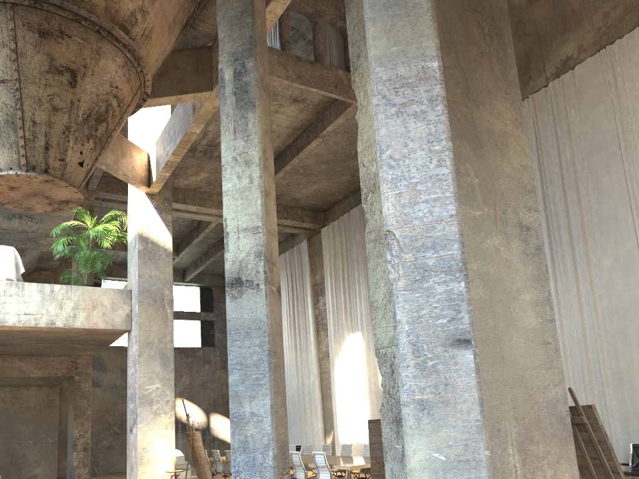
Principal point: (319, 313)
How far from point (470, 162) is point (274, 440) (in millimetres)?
2254

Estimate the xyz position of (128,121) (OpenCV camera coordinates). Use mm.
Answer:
(-3622, -3644, 10419)

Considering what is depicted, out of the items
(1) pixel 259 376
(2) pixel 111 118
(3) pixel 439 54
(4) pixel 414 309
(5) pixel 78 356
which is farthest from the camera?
(5) pixel 78 356

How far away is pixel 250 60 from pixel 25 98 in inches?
72.1

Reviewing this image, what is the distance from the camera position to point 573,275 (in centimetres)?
1154

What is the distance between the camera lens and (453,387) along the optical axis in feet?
7.17

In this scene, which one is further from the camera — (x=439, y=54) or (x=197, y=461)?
(x=197, y=461)

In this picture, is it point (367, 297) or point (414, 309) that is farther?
point (367, 297)

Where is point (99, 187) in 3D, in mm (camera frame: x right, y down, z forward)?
(-6644, -3814, 16564)

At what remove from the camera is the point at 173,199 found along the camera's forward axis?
58.2 ft

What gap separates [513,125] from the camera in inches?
155

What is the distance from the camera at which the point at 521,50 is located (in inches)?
521

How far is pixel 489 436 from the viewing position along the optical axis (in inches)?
126

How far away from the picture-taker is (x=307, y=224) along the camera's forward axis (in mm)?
20351

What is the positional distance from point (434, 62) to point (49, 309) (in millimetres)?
8054

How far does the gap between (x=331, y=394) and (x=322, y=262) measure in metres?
4.96

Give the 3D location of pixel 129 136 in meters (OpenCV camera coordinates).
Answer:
(-3.57, -3.33, 10.31)

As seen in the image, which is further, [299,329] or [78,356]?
[299,329]

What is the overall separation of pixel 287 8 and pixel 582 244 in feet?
26.9

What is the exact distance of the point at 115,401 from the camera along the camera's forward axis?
24.5 m

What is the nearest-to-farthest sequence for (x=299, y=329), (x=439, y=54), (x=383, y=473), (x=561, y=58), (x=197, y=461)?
(x=439, y=54) < (x=383, y=473) < (x=197, y=461) < (x=561, y=58) < (x=299, y=329)

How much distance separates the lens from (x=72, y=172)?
4.75 metres

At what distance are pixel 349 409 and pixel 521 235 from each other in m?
15.1
